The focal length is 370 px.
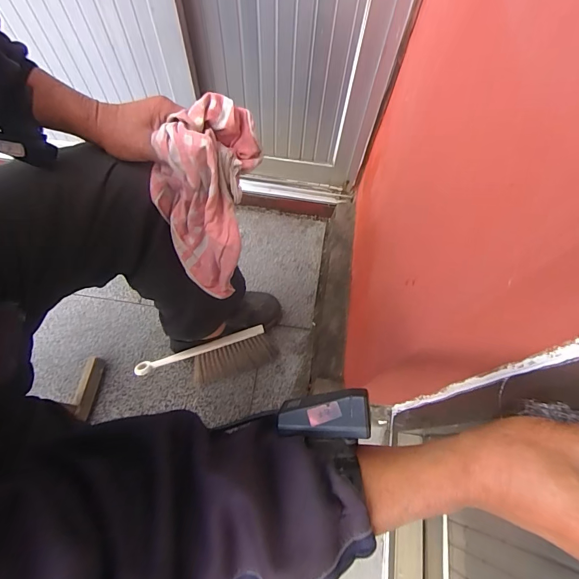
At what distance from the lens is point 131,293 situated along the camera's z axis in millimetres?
874

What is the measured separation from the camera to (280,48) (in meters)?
0.692

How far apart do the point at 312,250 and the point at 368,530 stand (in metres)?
0.750

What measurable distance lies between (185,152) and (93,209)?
16.2cm

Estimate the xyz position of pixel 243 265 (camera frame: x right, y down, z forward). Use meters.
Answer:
(-0.115, -0.060, 0.926)

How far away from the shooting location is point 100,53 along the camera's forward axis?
2.138ft

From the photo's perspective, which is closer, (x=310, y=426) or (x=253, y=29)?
(x=310, y=426)

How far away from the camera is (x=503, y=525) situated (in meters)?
0.420

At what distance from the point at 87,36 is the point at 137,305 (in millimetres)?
527

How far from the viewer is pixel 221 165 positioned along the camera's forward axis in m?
0.415

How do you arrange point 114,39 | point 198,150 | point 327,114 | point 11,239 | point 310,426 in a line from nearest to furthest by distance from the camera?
point 310,426 < point 198,150 < point 11,239 < point 114,39 < point 327,114

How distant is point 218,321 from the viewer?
73.2 cm

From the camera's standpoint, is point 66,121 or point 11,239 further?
point 11,239

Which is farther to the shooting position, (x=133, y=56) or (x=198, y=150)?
(x=133, y=56)

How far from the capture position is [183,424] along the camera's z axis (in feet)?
0.884

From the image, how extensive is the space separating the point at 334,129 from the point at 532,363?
2.128 feet

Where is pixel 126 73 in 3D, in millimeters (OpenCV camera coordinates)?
(-300, -396, 676)

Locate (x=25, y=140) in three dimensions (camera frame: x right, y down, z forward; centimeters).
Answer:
(-28.6, -16.1, 39.8)

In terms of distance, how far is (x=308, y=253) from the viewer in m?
0.937

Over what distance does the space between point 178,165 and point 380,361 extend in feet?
1.047

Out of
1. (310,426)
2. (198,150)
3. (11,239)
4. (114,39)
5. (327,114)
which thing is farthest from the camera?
(327,114)

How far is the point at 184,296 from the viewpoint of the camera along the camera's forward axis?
62.4cm

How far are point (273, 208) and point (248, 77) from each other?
315 mm
